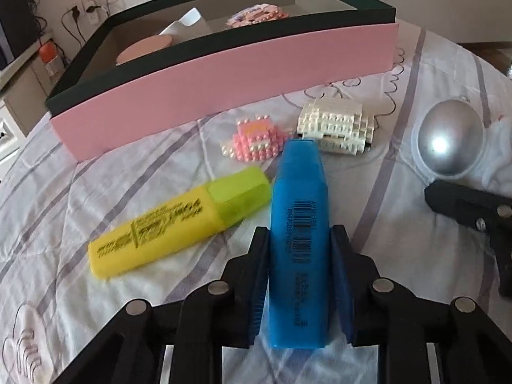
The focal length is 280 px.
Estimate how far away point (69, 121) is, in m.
0.14
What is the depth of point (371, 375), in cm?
7.8
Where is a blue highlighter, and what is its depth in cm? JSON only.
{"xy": [299, 228], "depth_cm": 10.9}
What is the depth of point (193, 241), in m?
0.12
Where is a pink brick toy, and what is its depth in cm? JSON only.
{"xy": [254, 138], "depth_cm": 14.8}
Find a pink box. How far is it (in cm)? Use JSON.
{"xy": [223, 80], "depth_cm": 17.6}
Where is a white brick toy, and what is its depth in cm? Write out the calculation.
Location: (337, 127)
Edges: (326, 152), (347, 98)
Size in pixels = √((347 − 326)² + (152 − 98)²) = 58 px
Physical size ≈ 3.3 cm
Depth = focal length × physical size ÷ size in pixels = 280 × 3.3 ÷ 58 = 15.9 cm
